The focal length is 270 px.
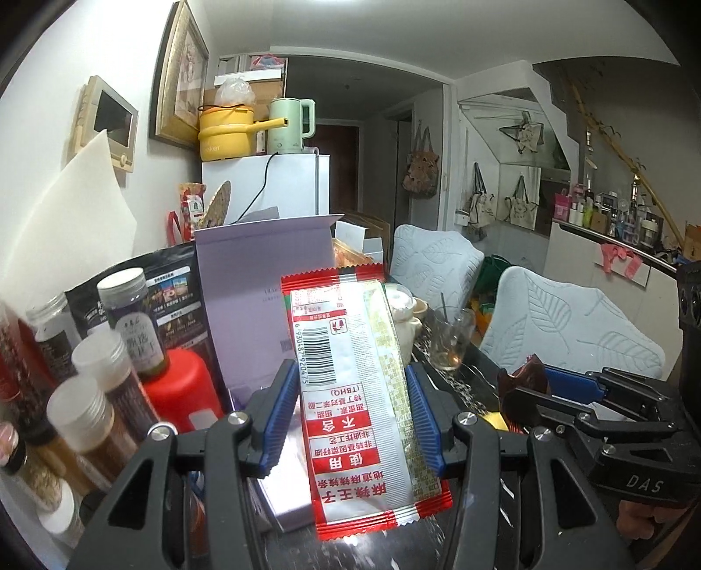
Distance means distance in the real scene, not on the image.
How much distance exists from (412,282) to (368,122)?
3.453 meters

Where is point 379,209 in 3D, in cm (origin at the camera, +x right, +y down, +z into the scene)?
(41.5, -118.0, 351.8)

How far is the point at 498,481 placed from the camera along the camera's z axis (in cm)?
4.9

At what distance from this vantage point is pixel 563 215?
1279 millimetres

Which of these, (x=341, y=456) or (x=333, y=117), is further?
(x=333, y=117)

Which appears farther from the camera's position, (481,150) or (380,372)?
(481,150)

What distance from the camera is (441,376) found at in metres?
0.492

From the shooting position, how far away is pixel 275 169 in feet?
3.018

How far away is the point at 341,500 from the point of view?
0.282ft

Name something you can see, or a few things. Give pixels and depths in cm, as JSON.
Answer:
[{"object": "lilac box", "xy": [250, 290], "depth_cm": 38.5}, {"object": "red bottle", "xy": [184, 390], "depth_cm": 24.1}, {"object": "long red-and-white snack packet", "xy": [351, 395], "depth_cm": 11.0}]

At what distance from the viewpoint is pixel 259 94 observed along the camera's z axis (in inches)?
35.19

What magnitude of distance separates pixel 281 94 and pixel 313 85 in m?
1.433

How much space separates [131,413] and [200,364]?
0.390 feet

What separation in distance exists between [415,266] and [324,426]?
2.832ft

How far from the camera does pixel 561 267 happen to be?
1342 millimetres

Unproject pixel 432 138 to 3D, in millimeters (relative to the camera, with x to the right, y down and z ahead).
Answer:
(730, -1383, 1980)

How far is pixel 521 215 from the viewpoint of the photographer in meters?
2.100
